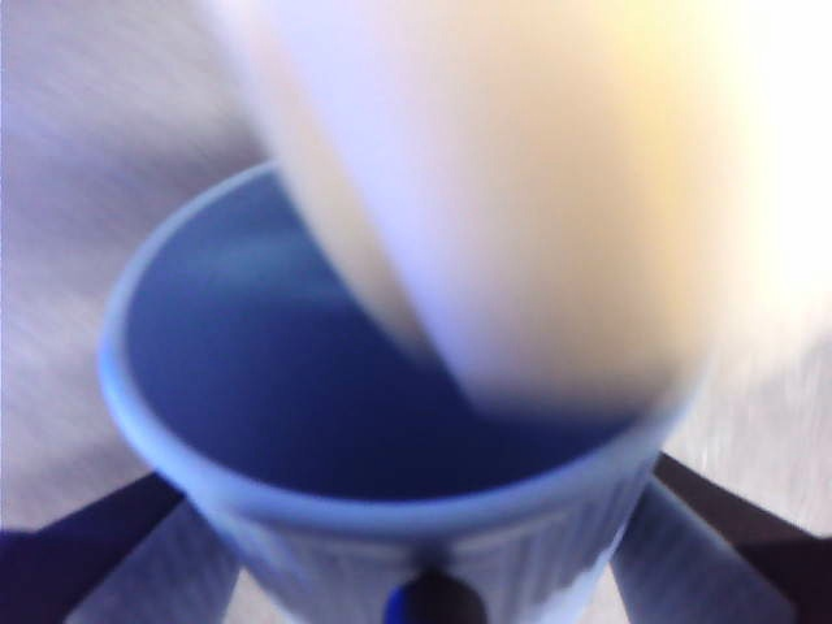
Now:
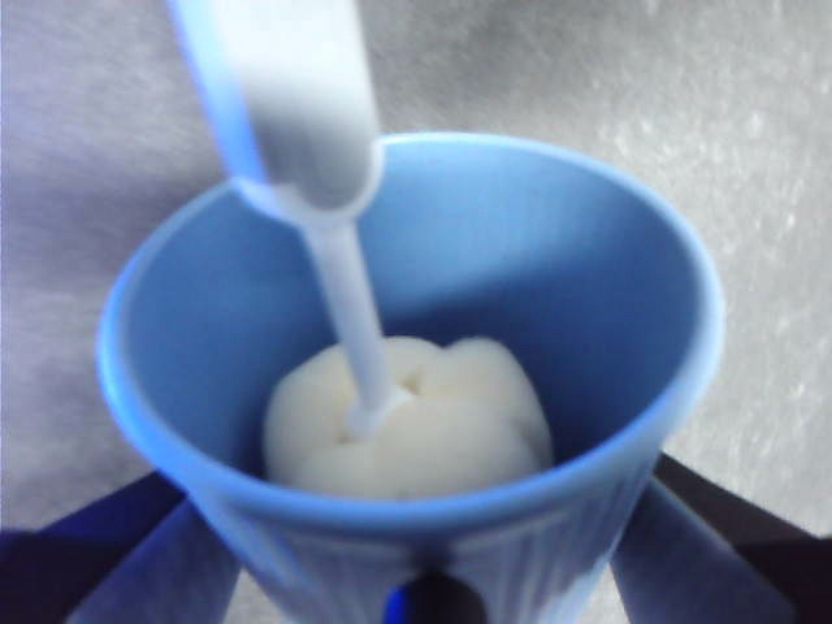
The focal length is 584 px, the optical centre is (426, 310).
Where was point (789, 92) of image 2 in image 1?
out of view
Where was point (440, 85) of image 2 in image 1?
out of view
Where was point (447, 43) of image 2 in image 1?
out of view
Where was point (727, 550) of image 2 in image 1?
on the gripper
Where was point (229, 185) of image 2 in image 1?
moved
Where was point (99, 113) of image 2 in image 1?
out of view
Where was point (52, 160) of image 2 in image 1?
out of view
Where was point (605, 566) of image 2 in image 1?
on the gripper
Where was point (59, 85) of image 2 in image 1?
out of view
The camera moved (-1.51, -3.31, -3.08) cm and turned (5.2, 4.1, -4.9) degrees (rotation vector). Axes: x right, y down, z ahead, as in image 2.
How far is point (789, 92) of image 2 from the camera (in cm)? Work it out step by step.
Same point in image 1: out of view, so can't triangulate
Depth by eye ≈ 29.9 cm
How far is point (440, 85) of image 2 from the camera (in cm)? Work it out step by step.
Same point in image 1: out of view, so can't triangulate
Depth by eye ≈ 17.2 cm
